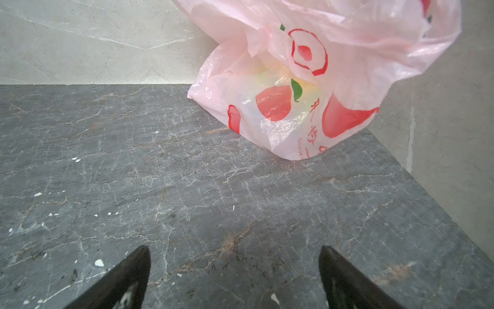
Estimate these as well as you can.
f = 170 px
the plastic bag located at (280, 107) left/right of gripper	Right
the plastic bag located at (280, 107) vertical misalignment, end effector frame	Up 0.037 m
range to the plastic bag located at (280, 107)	0.229 m
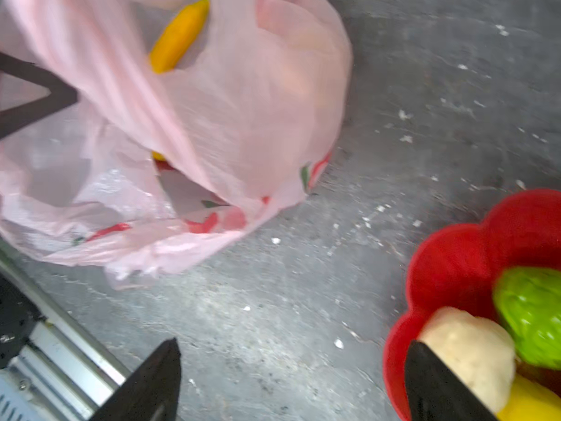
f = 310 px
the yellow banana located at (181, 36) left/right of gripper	Left
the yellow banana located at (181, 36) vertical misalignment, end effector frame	Up 0.063 m
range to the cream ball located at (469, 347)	0.224 m
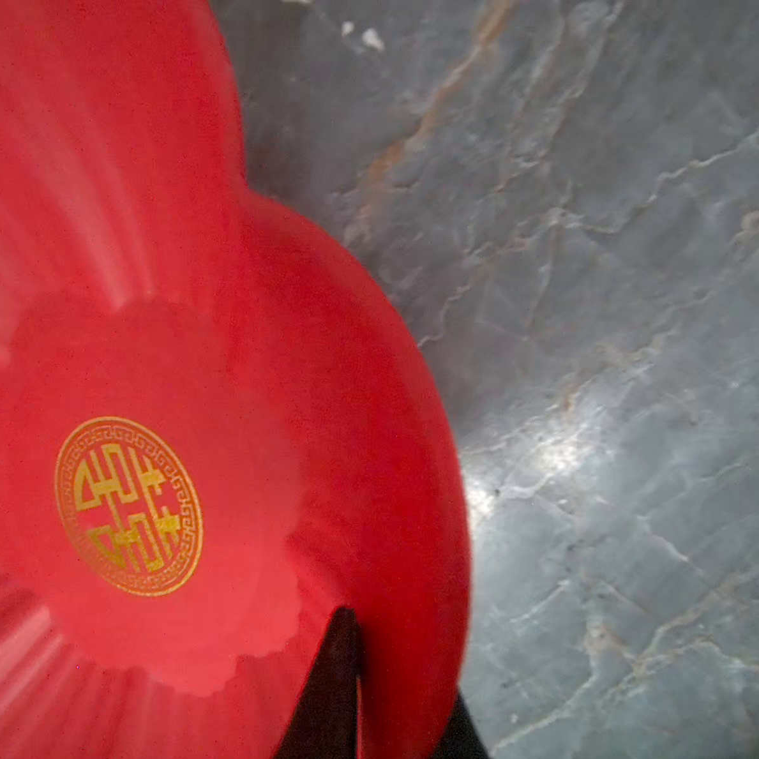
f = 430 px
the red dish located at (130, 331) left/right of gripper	Left
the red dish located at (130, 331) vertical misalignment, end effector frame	Up 0.039 m
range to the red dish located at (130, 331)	0.139 m
